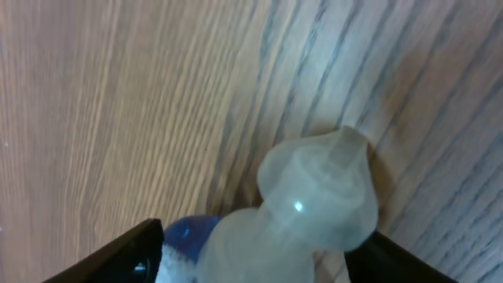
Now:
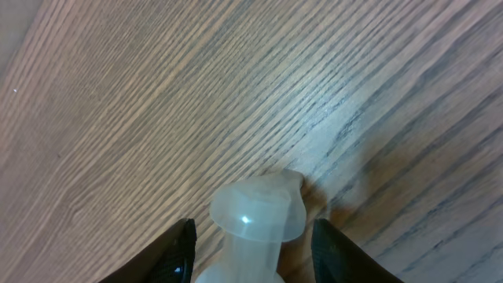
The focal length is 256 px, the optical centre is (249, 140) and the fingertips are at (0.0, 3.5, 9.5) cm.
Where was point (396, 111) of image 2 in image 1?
out of view
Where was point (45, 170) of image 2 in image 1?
[57, 202]
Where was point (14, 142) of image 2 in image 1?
[27, 189]
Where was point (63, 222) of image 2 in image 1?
[89, 239]
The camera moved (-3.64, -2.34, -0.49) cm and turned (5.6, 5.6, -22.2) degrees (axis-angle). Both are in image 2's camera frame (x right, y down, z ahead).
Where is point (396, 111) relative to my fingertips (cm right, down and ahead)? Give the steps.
Same point in image 1: out of view, so can't triangulate
Depth ≈ 11.5 cm
Right of the camera = (x − centre x) × depth ÷ focal length = (396 − 249) × 11.5 ÷ 256 = 6.6 cm
Down from the camera = (y − centre y) × depth ÷ focal length = (111 − 140) × 11.5 ÷ 256 = -1.3 cm
Offset = (right, down, depth) − fingertips = (6.6, -1.3, 11.5) − (0.0, 3.5, 9.5) = (6.6, -4.8, 2.0) cm
Is that point where the fingertips would close? no
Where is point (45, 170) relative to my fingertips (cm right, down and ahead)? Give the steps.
Same point in image 1: (57, 202)
Lens distortion: small
Without the rotation = (57, 202) rotated by (-5.6, -5.6, 22.2) degrees = (-4, 144)
Shift in x = -4 − 45 = -49 px
Pixels from centre = -4 − 249 = -253 px
Depth = (focal length × move right − pixels from centre × move ahead) ÷ shift = (256 × (-3.64) − (-253) × (-0.49)) ÷ (-49) = (-931.84 − 123.97) ÷ (-49) = -1055.81 ÷ (-49) = 21.5 cm
Right of the camera ≈ -17.4 cm
Down from the camera ≈ 2.5 cm
Offset = (right, down, depth) − fingertips = (-17.4, 2.5, 21.5) − (0.0, 3.5, 9.5) = (-17.4, -1.0, 12.0) cm
Is that point where the fingertips would close? no
